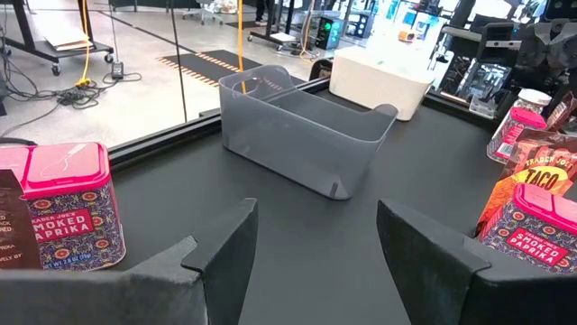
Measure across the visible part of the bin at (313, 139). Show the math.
Actual size ≈ 17.6 cm
Edge pixels: (221, 102), (373, 156)
Size in pixels = √((373 - 221)² + (156 - 102)²) = 161 px
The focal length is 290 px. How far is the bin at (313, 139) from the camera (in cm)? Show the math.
Distance = focal length × actual size / size in pixels = 290 × 17.6 / 161 = 31.7 cm
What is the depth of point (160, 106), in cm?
229.3
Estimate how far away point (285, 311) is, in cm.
21.2
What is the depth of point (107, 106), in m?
2.138
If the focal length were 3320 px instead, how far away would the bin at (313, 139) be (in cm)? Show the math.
Distance = focal length × actual size / size in pixels = 3320 × 17.6 / 161 = 362.9 cm
